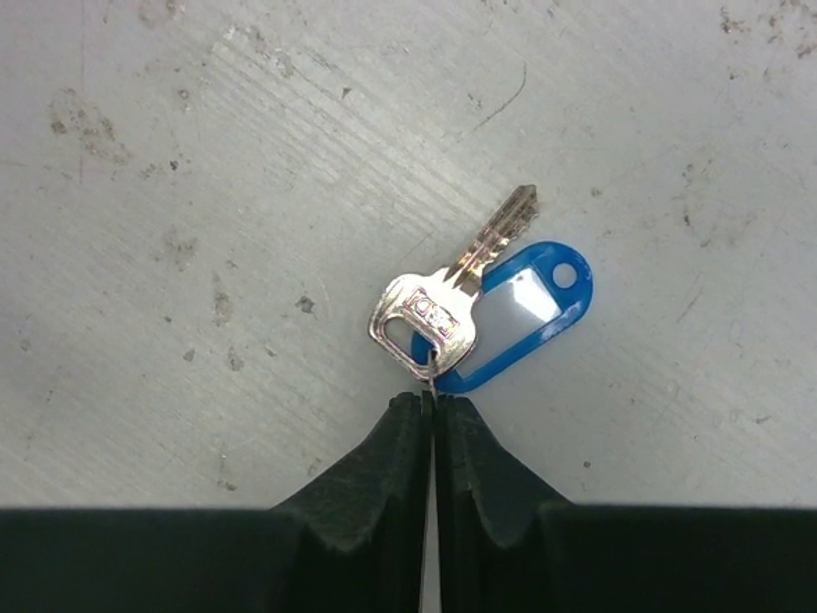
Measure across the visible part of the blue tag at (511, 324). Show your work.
True size ≈ 2.1 cm
Edge pixels: (482, 281), (529, 352)
Size in pixels = √((529 - 482)² + (352 - 281)²) = 85 px
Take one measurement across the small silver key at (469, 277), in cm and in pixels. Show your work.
True size ≈ 5.0 cm
Edge pixels: (392, 355), (537, 210)
Size in pixels = √((537 - 392)² + (355 - 210)²) = 205 px
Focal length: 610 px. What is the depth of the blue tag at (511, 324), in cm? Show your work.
Depth = focal length × true size / size in pixels = 610 × 2.1 / 85 = 15.1 cm
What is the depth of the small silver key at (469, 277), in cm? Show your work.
Depth = focal length × true size / size in pixels = 610 × 5.0 / 205 = 14.9 cm
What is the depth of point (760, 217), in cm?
15.0
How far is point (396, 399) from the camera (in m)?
0.136
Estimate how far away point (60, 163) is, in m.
0.142
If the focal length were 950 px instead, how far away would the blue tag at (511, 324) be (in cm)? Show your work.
Depth = focal length × true size / size in pixels = 950 × 2.1 / 85 = 23.5 cm
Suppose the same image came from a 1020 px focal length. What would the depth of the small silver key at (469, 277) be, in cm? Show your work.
Depth = focal length × true size / size in pixels = 1020 × 5.0 / 205 = 24.9 cm
